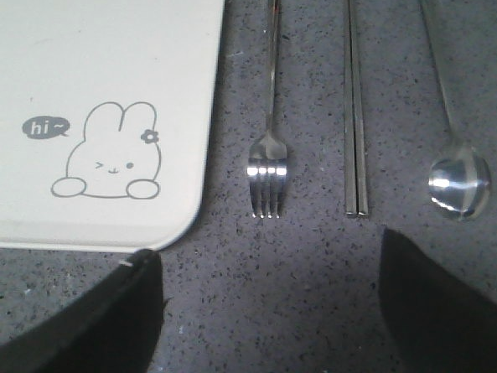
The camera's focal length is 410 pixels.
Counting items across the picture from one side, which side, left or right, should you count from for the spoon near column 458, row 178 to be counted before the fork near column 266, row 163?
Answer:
Right
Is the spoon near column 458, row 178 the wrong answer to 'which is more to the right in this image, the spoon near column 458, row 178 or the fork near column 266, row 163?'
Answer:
No
